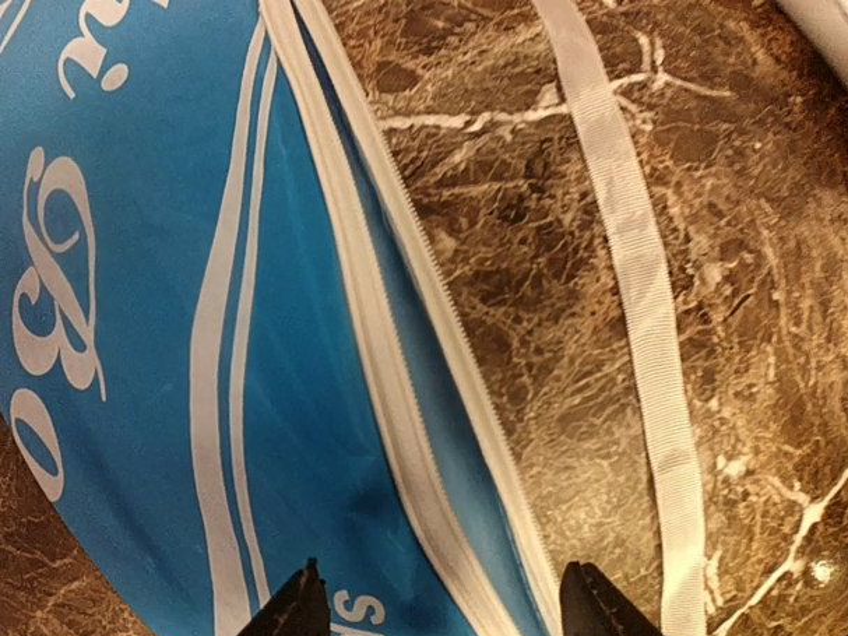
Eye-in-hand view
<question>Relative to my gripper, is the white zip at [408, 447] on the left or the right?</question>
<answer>Left.</answer>
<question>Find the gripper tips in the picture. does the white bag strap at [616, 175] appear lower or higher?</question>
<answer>Higher.</answer>
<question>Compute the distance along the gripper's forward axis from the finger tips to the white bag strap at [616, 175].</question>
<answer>Around 11.7 cm.</answer>
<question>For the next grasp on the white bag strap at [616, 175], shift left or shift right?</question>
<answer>Right.</answer>
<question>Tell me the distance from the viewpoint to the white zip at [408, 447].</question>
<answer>Around 15.2 cm.</answer>
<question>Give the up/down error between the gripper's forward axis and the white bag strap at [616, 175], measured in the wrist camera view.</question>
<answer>Up by 7.5 cm.</answer>
